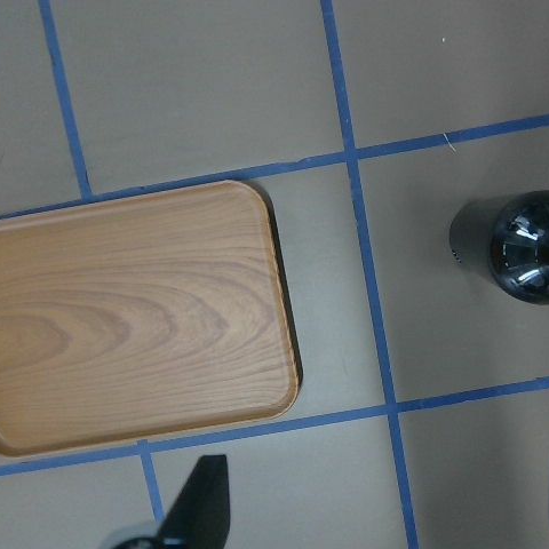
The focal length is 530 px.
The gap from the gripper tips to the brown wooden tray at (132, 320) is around 39.7 centimetres.
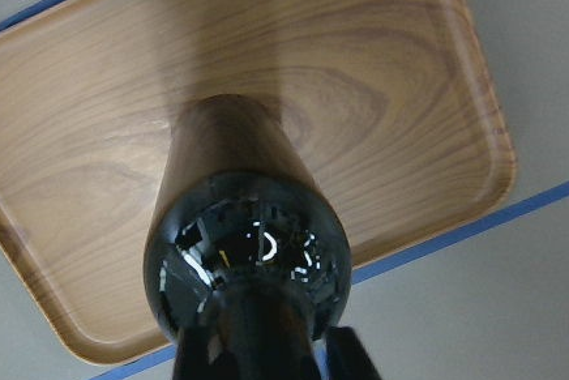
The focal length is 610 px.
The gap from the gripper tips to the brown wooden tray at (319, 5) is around 23.2 centimetres.
